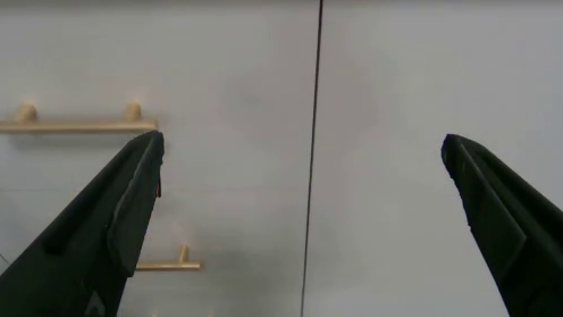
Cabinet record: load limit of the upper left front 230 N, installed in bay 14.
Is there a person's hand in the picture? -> No, there isn't.
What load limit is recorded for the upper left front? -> 230 N
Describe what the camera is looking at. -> The camera faces plain, pale cabinet or drawer fronts, with gold-coloured bar handles on the left. A dark vertical gap separates the left panels from the one on the right. Two dark gripper fingers reach in from the sides.
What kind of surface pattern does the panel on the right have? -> None, it's plain and smooth
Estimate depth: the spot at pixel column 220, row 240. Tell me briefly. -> 47.8 cm.
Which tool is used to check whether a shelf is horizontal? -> A spirit level
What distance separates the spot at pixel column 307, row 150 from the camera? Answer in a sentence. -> I'd estimate 36.4 cm.
